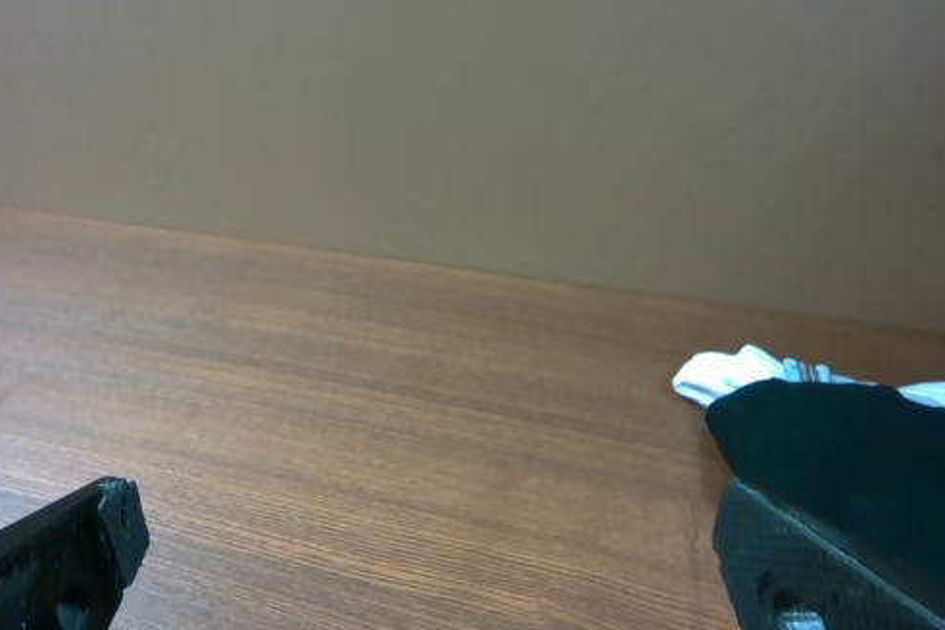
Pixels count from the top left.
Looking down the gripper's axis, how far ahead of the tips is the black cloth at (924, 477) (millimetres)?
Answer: approx. 204 mm
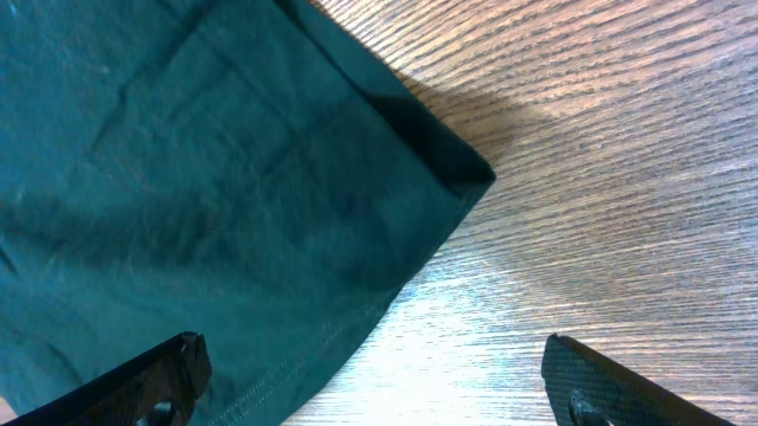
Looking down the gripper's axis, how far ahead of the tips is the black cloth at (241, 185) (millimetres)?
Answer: approx. 81 mm
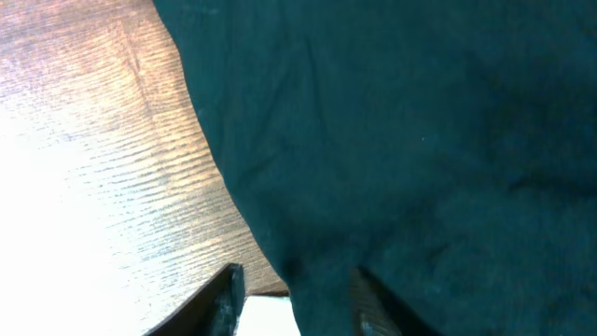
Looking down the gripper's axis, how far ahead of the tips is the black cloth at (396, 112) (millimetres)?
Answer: approx. 83 mm
